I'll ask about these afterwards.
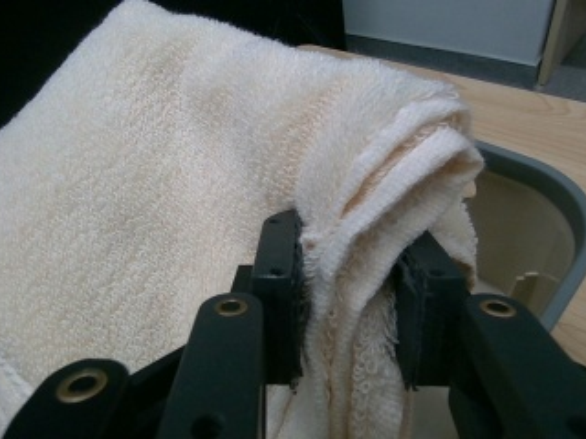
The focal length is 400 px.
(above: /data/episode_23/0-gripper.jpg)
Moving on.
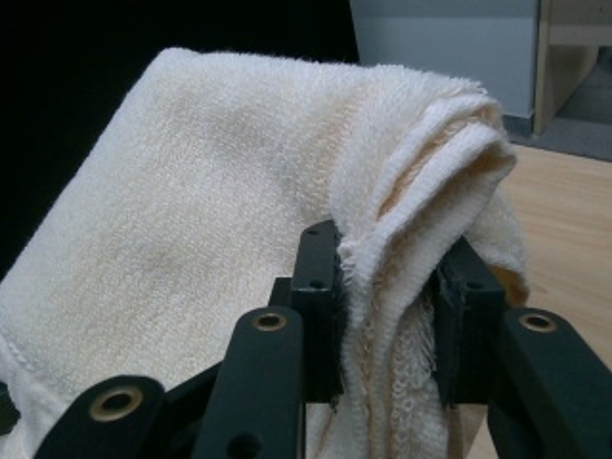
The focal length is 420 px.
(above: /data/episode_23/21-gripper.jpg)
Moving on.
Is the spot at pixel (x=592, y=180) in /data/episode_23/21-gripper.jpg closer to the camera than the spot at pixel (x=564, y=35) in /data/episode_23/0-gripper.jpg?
Yes
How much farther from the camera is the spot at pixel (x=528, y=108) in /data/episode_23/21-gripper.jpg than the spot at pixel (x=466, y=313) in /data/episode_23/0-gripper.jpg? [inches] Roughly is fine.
51
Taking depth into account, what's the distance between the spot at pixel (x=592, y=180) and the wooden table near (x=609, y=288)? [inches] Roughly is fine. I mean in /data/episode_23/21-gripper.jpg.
5
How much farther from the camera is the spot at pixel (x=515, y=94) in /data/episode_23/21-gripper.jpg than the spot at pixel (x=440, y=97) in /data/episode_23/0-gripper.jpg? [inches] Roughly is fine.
51
